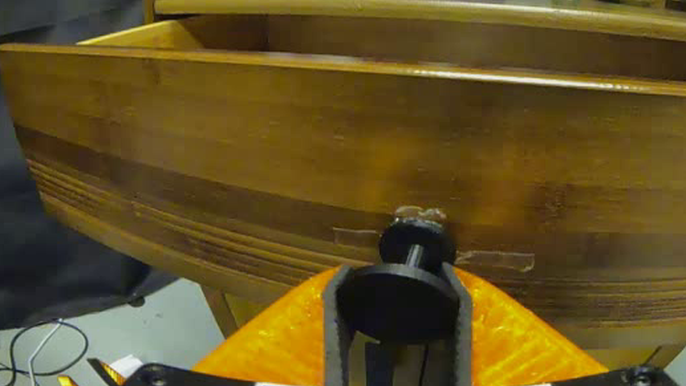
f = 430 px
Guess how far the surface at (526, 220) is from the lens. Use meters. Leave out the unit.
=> 0.145
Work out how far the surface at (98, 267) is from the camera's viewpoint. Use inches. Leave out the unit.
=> 39.4
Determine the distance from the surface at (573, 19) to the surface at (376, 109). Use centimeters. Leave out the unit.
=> 17.7
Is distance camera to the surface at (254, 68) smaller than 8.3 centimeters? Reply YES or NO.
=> NO
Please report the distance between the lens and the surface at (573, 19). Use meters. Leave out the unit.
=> 0.220
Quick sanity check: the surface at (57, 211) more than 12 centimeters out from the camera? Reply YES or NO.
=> YES
